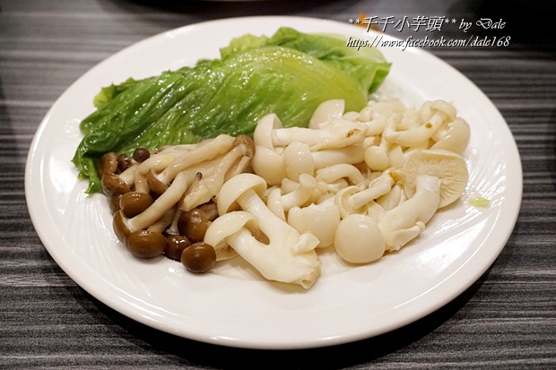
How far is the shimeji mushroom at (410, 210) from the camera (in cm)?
28.1
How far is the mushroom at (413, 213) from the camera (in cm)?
28.1
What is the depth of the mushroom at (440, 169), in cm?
29.1
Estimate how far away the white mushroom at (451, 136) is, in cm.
31.1
